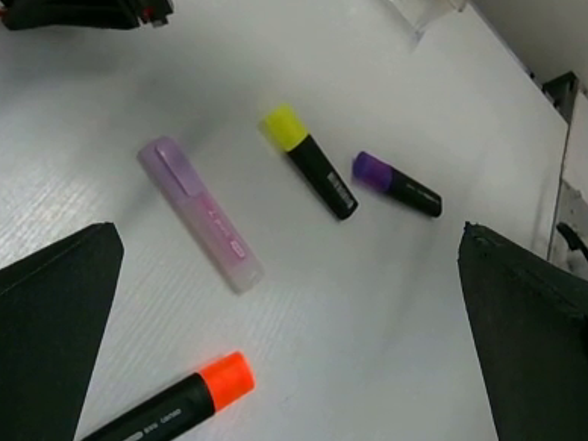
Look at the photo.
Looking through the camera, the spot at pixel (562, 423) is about 0.090 meters away.
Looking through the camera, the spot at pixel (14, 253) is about 0.329 meters away.
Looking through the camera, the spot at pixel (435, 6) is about 0.621 meters away.
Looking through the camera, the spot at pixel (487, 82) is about 0.705 meters away.
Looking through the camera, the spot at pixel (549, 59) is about 0.847 meters away.
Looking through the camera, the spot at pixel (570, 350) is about 0.086 meters away.
